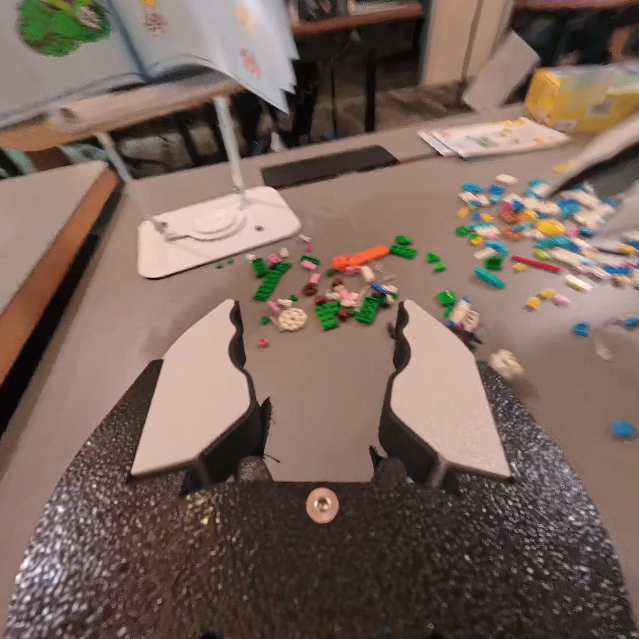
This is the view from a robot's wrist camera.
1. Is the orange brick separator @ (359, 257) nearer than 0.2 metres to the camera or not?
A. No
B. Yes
A
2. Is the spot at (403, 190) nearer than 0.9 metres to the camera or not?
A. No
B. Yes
B
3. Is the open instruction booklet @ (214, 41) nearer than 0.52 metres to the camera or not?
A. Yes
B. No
A
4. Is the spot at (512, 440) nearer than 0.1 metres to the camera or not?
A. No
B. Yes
B
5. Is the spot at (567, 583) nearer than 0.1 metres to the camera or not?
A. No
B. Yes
B
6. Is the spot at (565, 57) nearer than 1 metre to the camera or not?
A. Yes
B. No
B
